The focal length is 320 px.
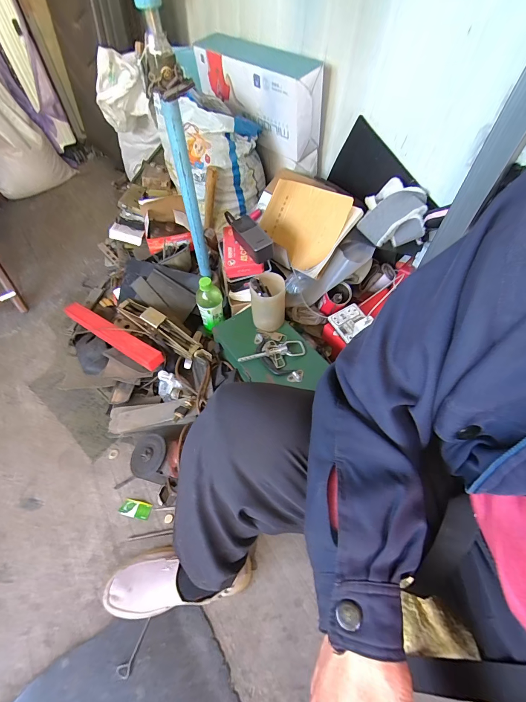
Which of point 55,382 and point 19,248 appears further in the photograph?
point 19,248

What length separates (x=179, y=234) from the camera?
0.87m

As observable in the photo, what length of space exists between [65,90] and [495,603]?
1.65m

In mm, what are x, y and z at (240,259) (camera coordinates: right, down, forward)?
(-55, -220, 759)

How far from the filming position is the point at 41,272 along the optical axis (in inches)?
39.42

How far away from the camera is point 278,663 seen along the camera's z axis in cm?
52.3

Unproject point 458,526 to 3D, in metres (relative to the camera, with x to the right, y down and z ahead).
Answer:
(0.199, 0.178, 0.321)

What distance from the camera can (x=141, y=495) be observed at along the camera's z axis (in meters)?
0.67

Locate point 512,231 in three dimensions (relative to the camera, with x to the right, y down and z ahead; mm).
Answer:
(139, -66, 175)

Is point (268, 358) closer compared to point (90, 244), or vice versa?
point (268, 358)

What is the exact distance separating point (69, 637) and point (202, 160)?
0.99 meters

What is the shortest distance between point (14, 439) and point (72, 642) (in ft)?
1.41

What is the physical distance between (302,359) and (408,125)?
0.51m

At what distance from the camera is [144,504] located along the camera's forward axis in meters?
0.66

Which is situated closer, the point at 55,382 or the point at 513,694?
the point at 513,694

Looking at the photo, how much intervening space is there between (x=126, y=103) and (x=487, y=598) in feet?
4.03

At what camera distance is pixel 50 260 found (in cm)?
102.9

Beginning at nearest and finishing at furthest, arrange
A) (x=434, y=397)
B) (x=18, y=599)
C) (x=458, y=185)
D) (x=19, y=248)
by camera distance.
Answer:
1. (x=434, y=397)
2. (x=18, y=599)
3. (x=458, y=185)
4. (x=19, y=248)

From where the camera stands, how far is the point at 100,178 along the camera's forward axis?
123.7 cm

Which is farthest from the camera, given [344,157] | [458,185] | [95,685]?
[344,157]

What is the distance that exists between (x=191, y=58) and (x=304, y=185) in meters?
0.44

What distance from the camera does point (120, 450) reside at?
0.73 metres

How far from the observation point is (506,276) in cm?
17.3
